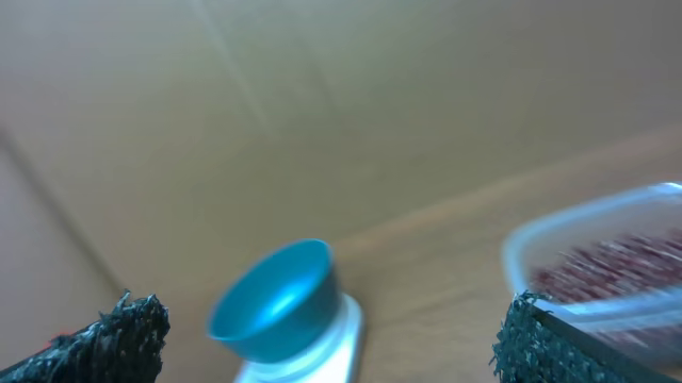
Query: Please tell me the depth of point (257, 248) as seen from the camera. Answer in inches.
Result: Around 30.7 in.
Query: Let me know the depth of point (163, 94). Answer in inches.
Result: 26.5 in or so.
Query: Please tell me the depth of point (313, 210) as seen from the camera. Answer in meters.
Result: Close to 0.697 m.
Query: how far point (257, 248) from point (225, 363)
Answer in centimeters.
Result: That's roughly 30.3 cm.
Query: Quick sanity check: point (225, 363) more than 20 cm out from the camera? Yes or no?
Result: yes
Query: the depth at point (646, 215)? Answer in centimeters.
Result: Estimated at 28.1 cm.
